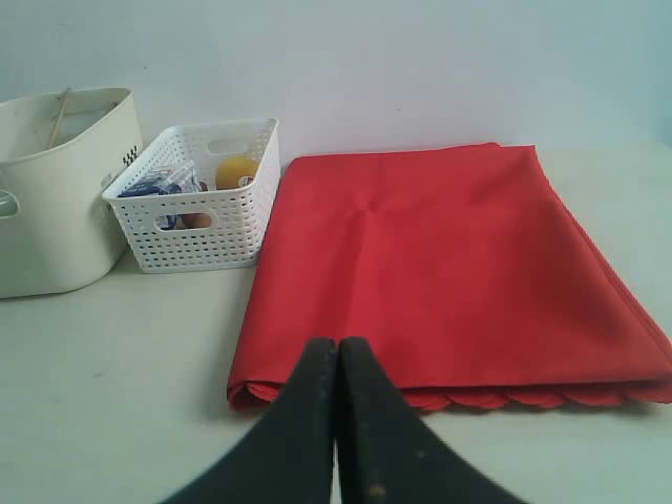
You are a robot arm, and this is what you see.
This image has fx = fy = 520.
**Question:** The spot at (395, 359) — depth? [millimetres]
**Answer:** 368 millimetres

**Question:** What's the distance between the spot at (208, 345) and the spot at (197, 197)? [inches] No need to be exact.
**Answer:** 5 inches

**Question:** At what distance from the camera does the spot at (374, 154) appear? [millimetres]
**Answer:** 675 millimetres

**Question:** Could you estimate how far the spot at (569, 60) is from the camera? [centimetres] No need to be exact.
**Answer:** 64 centimetres

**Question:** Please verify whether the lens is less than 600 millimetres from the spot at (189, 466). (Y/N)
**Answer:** Y

